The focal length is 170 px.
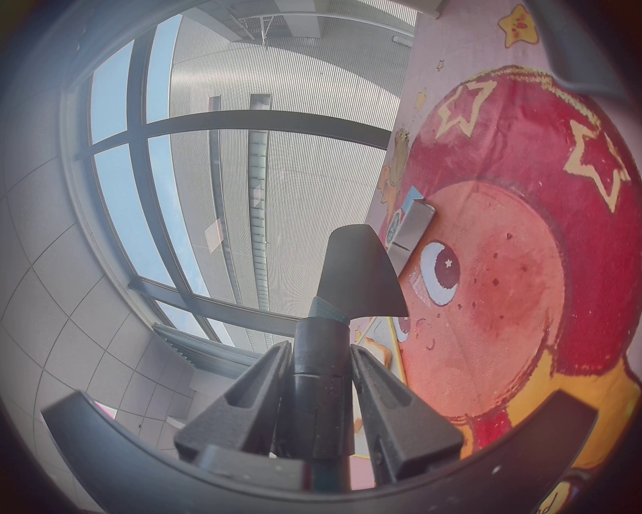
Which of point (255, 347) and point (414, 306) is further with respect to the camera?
point (255, 347)

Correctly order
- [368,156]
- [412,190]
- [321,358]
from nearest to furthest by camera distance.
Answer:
1. [321,358]
2. [412,190]
3. [368,156]

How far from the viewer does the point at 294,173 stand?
811 millimetres

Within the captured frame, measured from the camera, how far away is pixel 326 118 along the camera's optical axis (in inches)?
19.61

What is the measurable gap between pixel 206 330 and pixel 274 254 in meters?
1.61

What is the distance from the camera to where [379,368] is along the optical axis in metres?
0.07

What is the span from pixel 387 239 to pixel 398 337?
6.36 inches

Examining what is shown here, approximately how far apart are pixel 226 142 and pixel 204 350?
88.33 inches

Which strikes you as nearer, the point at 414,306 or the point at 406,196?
the point at 414,306

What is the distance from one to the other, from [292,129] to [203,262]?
3.939ft

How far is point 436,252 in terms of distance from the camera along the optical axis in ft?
0.50

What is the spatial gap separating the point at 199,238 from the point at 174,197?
1.091ft

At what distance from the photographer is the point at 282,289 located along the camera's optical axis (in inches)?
52.55

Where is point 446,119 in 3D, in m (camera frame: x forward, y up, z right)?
(0.135, 0.155, 0.141)

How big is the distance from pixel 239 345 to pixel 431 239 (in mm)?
2551

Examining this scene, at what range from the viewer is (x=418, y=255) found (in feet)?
0.60

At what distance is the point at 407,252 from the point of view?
0.631 feet

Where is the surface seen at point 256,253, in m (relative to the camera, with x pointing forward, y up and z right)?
(1.139, 0.027, -0.434)

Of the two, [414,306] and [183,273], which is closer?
[414,306]

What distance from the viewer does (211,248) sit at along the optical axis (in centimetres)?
113.9

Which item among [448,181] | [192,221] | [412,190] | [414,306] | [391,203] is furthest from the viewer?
[192,221]

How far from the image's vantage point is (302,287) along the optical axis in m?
1.30

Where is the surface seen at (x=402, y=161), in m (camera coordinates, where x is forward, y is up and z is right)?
(0.254, 0.162, 0.137)
